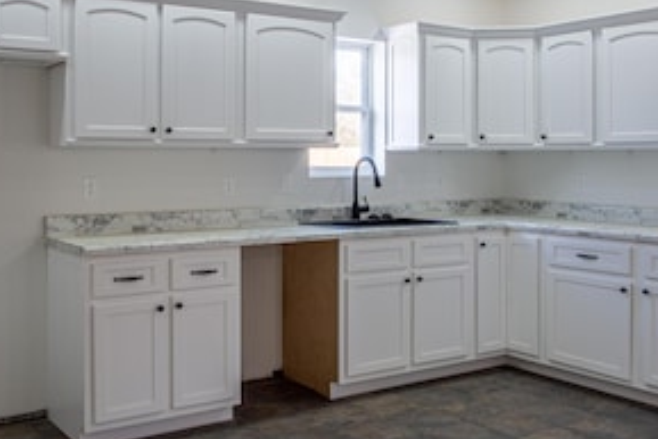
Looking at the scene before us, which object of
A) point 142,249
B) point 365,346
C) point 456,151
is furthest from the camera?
point 456,151

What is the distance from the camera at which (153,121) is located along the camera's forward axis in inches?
170

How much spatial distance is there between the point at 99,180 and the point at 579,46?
2.83 metres

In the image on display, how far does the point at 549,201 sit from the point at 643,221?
75 centimetres

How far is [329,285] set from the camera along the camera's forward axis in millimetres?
4743

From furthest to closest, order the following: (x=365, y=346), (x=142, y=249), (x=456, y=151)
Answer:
(x=456, y=151)
(x=365, y=346)
(x=142, y=249)

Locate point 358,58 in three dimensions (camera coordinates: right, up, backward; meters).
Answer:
(0.19, 1.02, -5.63)

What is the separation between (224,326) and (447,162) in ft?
7.35

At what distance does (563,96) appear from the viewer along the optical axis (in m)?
5.28

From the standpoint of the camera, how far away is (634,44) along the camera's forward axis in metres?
4.87

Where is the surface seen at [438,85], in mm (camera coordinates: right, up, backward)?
(662, 812, -5377)

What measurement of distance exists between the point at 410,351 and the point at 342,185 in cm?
114

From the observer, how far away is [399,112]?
215 inches

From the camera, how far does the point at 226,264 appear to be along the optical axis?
14.0ft

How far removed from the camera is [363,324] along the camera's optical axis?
476 cm

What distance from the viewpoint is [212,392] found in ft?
13.9

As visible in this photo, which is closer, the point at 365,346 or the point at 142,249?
the point at 142,249

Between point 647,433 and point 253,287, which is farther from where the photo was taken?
point 253,287

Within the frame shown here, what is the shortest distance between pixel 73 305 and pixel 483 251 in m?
2.40

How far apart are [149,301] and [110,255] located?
11.3 inches

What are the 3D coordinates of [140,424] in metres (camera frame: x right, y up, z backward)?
(-0.87, -0.94, -4.05)

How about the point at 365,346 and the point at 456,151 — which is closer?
the point at 365,346

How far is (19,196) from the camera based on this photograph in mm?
4306
